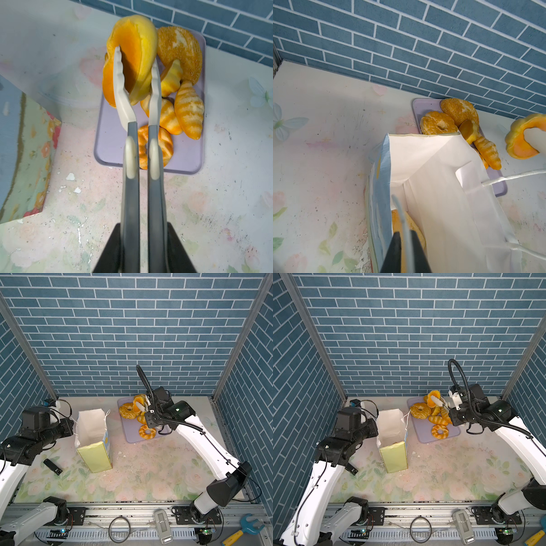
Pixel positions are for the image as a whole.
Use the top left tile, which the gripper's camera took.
What's the end-to-end length of the croissant at 188,111, in millimetres?

126 millimeters

Tell me the width of the croissant at 188,111 in the real world. In millimetres, please.

67 millimeters

